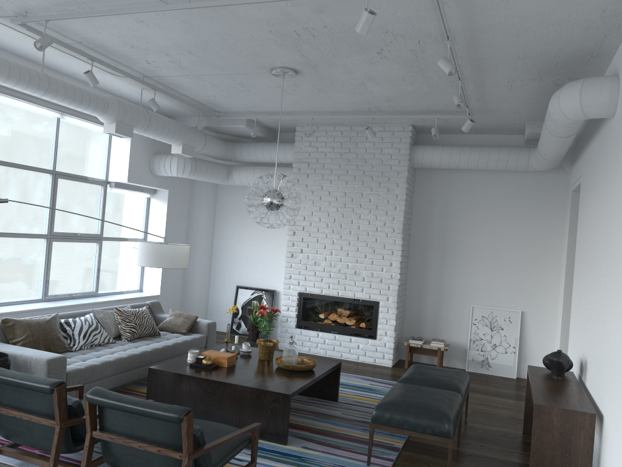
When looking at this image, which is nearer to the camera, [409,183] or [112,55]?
[112,55]

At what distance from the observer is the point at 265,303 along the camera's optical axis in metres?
8.35

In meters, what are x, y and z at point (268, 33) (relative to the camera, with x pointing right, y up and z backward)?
(-0.35, 1.61, -4.34)

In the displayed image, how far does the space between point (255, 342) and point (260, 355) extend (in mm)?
2334

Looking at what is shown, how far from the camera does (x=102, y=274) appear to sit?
27.4 meters

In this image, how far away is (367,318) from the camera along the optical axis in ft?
23.8

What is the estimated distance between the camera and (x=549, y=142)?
5204 millimetres

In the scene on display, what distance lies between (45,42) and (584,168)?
16.8 feet

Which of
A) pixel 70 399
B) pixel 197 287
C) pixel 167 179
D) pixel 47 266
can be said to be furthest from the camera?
pixel 197 287

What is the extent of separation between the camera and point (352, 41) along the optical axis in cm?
437

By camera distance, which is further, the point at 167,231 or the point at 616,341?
the point at 167,231

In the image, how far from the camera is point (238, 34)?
14.5 ft

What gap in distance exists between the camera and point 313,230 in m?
7.57

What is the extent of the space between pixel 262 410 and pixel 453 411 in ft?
4.76

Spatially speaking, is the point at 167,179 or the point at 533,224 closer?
the point at 533,224

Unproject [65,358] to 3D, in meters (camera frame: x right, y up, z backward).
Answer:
(-1.94, -0.98, -4.24)

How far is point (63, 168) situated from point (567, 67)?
24706 millimetres

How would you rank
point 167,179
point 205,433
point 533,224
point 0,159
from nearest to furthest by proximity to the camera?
point 205,433, point 533,224, point 167,179, point 0,159

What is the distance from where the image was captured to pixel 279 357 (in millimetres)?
5086

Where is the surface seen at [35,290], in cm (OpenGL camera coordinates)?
(-1174, -245, -2296)

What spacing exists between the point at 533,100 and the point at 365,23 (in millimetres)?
3041

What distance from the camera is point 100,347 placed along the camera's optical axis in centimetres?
516

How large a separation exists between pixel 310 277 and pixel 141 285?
264 centimetres
